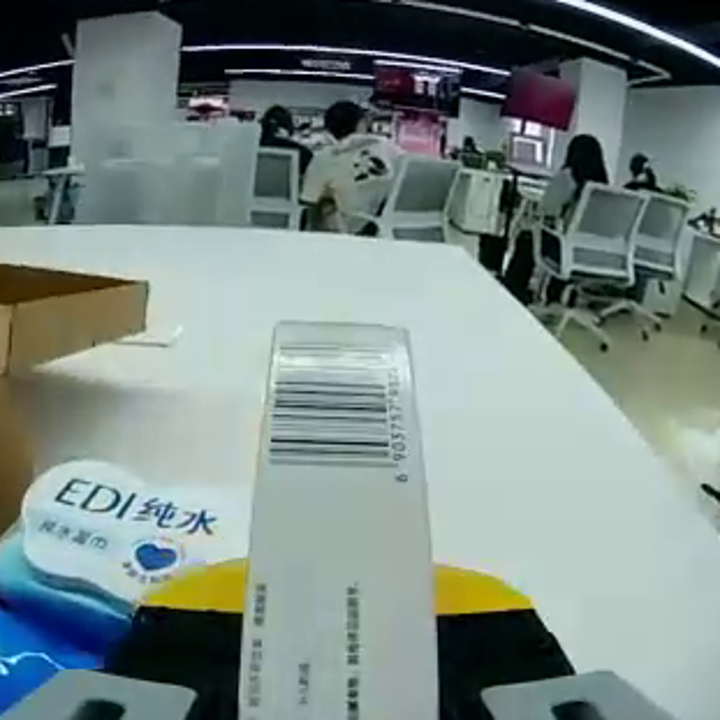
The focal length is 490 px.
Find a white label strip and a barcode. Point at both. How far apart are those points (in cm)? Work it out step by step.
White label strip: pixel (339, 681), depth ≈ 5.6 cm
Barcode: pixel (334, 394), depth ≈ 8.9 cm
Difference across the image ≈ 3.8 cm
Depth difference = 8.9 - 5.6 = 3.3 cm
Total distance = √(difference across the image² + depth difference²) = √(3.8² + 3.3²) = 5.0 cm
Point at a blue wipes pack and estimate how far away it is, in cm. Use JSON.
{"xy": [45, 603], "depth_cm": 14.4}
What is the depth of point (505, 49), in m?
4.641
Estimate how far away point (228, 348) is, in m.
0.489
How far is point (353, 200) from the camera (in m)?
2.454
